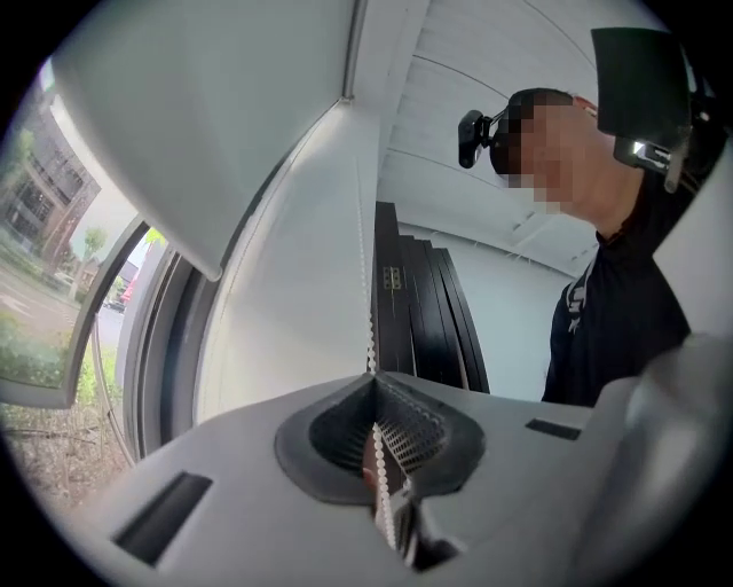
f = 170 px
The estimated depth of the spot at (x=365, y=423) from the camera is 0.094 m.
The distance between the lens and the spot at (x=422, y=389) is 0.085 m.
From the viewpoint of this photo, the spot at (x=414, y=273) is 0.502 m away.
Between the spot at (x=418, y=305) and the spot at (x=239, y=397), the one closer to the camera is the spot at (x=239, y=397).
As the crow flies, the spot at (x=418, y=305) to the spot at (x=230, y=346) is 0.430 m.
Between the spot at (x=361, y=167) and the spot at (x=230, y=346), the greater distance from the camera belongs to the spot at (x=361, y=167).
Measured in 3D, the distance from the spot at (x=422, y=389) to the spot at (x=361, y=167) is 0.502 m.
